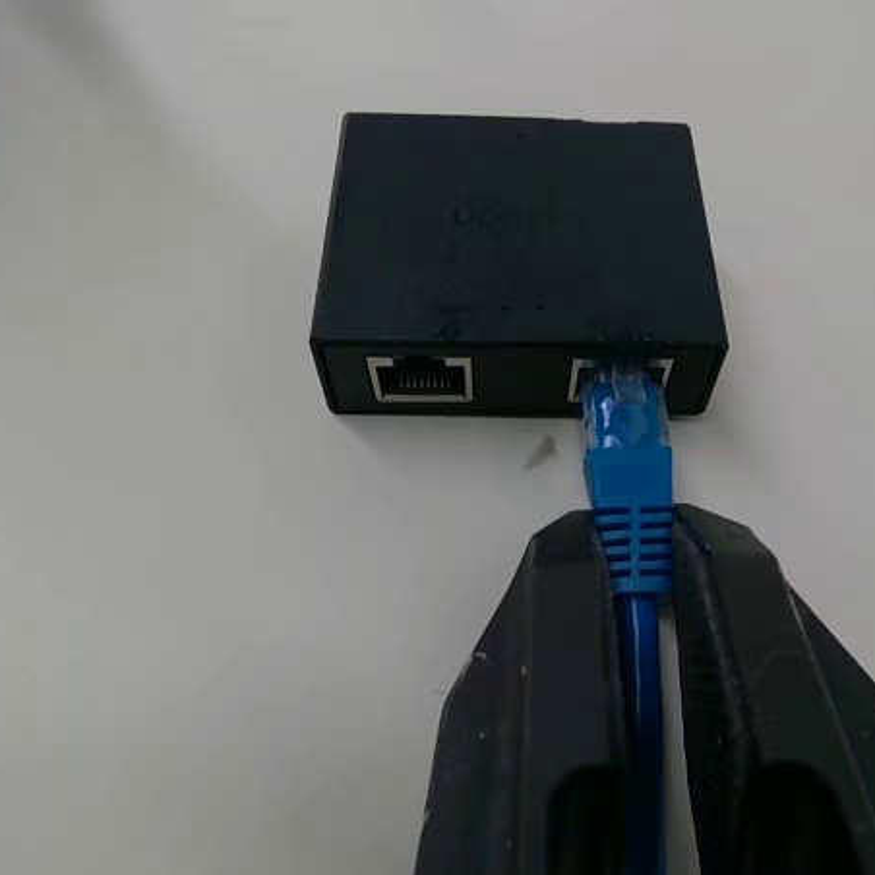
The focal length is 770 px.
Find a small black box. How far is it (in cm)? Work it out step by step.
Position in the image: (519, 262)
Opposite edges: (322, 263), (715, 267)
Size in the image = √((715 - 322)² + (267 - 263)²) = 393 px
Actual size ≈ 5.3 cm
Distance = focal length · actual size / size in the image = 770 · 5.3 / 393 = 10.4 cm
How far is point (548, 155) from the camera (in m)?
0.113
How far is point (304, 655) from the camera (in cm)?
9.6
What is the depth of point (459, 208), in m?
0.107
